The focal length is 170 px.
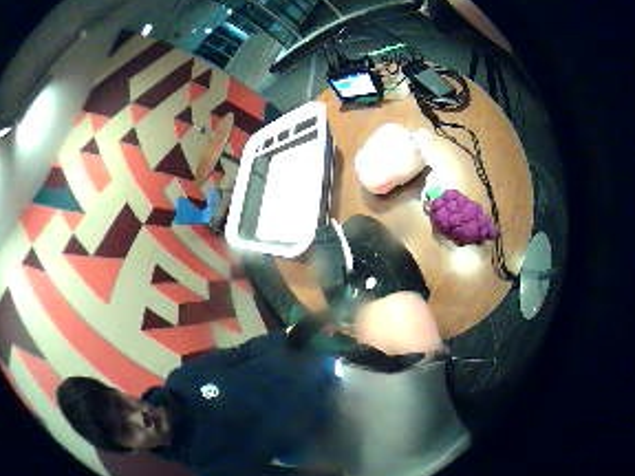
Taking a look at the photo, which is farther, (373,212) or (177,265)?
(177,265)

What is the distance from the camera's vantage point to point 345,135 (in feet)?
1.38

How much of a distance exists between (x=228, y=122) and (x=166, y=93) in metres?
1.66

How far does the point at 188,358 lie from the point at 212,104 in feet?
9.90

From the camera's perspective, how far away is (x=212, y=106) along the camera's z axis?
1.72 metres

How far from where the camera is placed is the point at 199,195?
186.3 centimetres

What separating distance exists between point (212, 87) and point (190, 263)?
8.583ft

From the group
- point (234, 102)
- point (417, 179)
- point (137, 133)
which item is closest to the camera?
point (417, 179)

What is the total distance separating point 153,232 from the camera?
4.064 feet

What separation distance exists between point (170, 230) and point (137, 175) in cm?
83.8

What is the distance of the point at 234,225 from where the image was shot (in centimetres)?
44.6

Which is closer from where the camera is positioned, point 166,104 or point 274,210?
point 274,210

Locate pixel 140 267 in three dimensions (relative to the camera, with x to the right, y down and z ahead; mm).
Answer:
(-1463, 305, 937)

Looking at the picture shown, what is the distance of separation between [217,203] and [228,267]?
2.639 ft

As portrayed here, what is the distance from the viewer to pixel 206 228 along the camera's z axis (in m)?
1.98

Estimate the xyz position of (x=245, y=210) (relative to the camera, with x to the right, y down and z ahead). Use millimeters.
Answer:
(-211, -82, 475)

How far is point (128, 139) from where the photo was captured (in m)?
1.01

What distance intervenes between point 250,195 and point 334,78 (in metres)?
0.41

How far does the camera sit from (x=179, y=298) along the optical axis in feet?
3.55

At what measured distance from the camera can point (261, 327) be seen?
1441 mm

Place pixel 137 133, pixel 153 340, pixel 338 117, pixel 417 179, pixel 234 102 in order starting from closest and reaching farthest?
pixel 417 179 < pixel 338 117 < pixel 153 340 < pixel 137 133 < pixel 234 102

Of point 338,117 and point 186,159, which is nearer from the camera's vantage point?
point 338,117

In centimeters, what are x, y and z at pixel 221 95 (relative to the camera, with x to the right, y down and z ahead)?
(-132.9, -217.1, 175.7)
